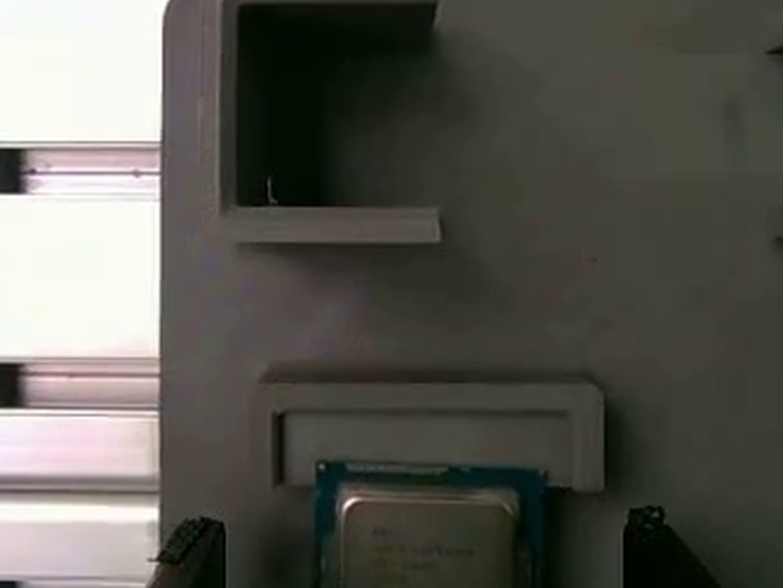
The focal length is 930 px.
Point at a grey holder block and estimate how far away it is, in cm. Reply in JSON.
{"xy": [530, 424], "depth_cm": 15.4}
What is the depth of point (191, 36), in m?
0.168
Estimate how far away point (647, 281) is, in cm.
16.4
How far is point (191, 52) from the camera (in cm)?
16.8
